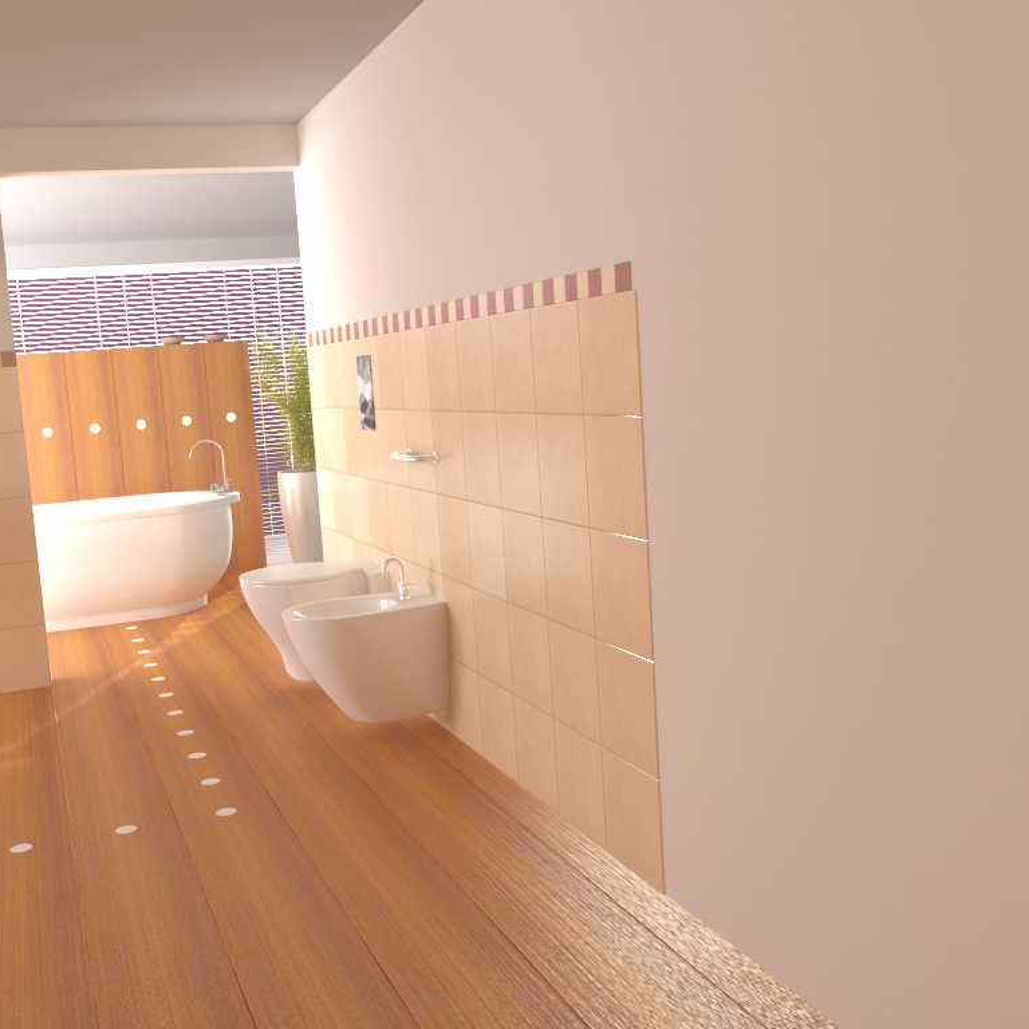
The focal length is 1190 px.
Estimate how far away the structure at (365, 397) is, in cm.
446.1
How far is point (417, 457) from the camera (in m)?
3.880
